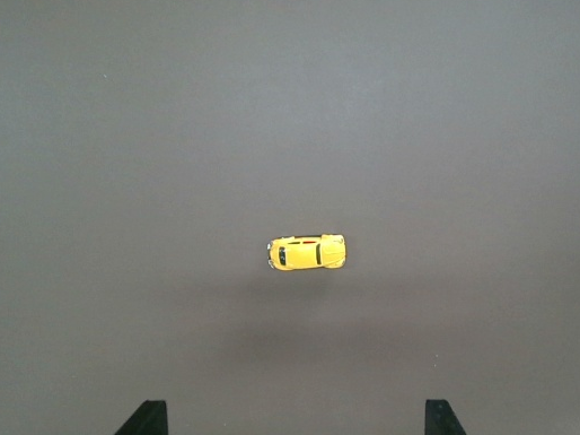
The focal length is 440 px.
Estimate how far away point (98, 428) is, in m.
0.677
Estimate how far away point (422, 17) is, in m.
0.576
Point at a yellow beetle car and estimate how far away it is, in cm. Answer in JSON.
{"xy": [319, 250], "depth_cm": 60.0}
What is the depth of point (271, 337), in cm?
65.2
